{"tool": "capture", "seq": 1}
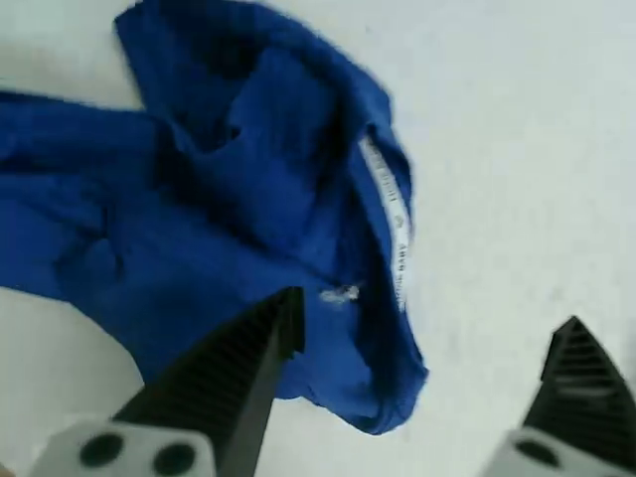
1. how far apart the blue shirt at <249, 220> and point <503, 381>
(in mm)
147
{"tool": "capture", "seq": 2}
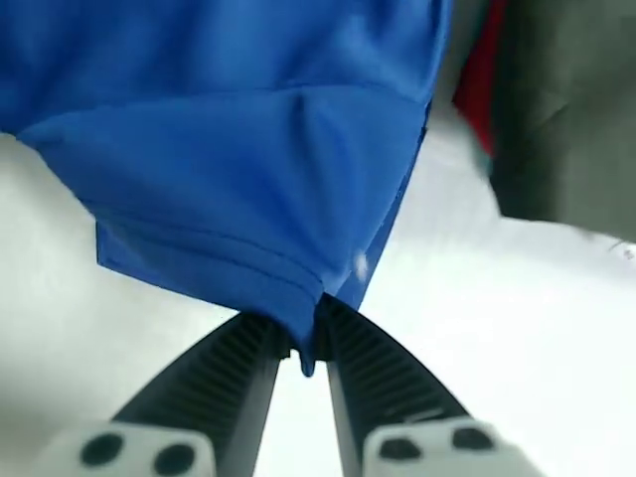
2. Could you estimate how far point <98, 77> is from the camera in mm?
164
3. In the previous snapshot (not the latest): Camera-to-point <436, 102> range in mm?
223
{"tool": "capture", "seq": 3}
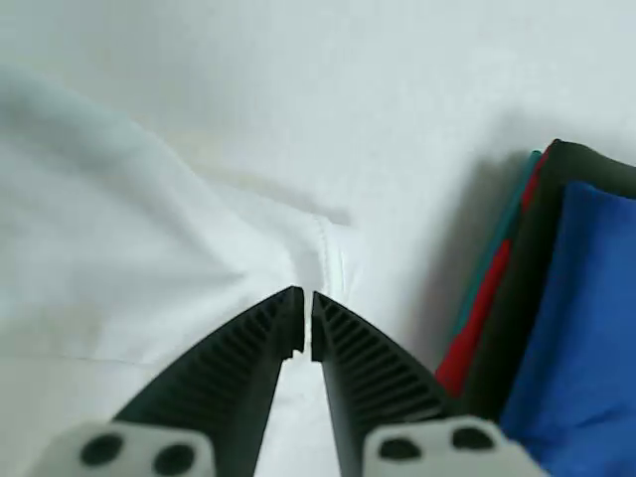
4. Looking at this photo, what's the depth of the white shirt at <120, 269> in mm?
200
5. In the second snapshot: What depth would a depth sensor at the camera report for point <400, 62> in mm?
171
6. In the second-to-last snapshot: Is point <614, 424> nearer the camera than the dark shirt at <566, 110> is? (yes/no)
no
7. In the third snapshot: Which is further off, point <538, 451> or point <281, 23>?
point <281, 23>
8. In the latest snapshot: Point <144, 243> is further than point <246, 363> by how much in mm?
100
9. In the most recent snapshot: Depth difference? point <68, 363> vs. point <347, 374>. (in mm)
102
